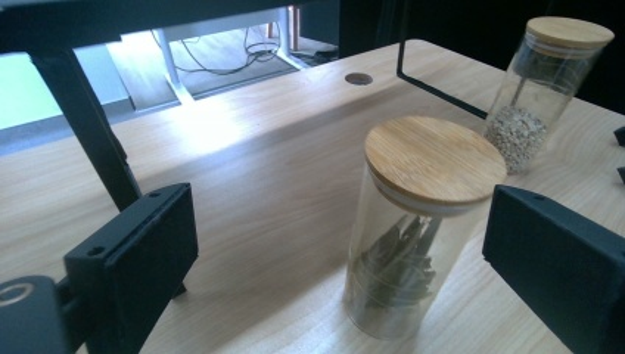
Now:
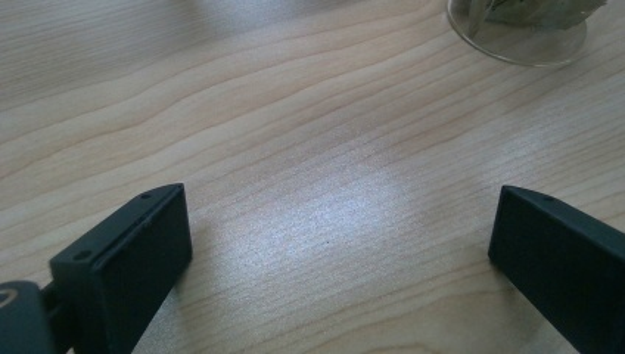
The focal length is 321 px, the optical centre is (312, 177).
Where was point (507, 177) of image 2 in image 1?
out of view
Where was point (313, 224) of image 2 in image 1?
out of view
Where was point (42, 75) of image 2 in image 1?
out of view
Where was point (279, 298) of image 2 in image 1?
out of view
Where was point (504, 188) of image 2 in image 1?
on the gripper
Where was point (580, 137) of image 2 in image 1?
out of view
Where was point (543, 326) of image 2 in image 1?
out of view
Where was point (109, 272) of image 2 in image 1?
on the gripper
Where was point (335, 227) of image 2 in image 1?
out of view
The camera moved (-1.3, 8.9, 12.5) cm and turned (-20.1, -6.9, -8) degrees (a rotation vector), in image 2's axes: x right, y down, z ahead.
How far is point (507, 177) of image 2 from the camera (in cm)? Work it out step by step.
In image 1: out of view, so can't triangulate
Depth ≈ 11.1 cm
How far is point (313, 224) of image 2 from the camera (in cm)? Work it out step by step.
In image 1: out of view, so can't triangulate
Depth ≈ 10.4 cm
